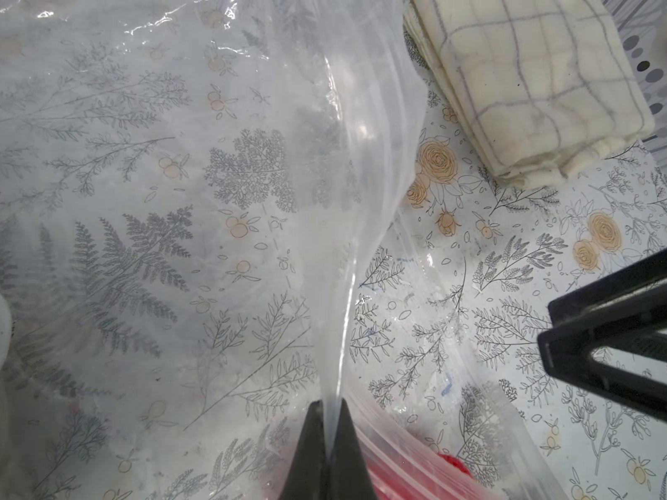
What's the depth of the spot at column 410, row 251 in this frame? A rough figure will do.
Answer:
approximately 22 cm
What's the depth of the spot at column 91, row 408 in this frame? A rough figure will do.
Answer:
approximately 15 cm
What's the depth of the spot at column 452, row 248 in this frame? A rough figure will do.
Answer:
approximately 23 cm
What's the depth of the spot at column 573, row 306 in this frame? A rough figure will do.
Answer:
approximately 14 cm
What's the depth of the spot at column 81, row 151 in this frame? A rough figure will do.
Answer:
approximately 18 cm
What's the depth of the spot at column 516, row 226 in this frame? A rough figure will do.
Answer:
approximately 26 cm
